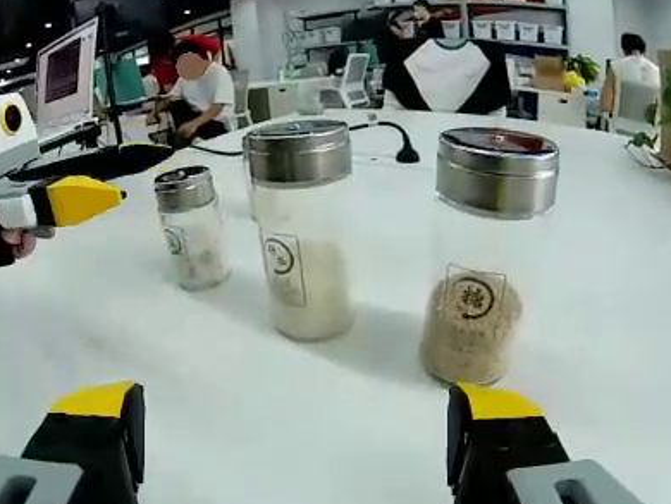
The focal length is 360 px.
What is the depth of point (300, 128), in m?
0.181
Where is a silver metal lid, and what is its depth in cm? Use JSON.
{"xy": [499, 174], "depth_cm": 11.3}
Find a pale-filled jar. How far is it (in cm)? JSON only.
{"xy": [190, 217], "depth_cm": 24.8}
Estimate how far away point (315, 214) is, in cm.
17.8
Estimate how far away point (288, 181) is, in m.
0.171
